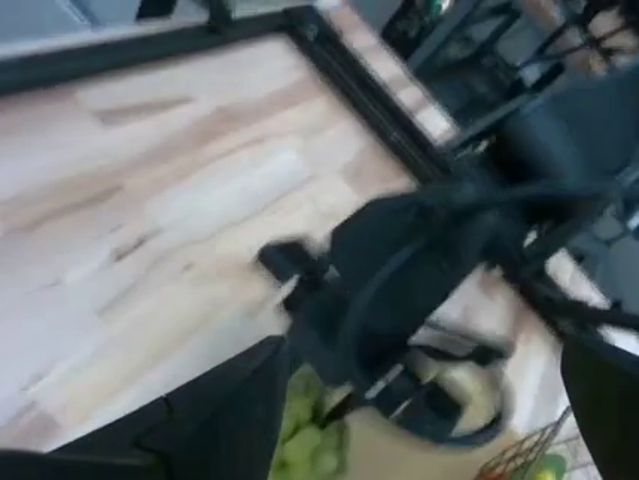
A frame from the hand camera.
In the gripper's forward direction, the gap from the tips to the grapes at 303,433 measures 8 inches.
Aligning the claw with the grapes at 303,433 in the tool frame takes 3 inches left and 7 inches down.
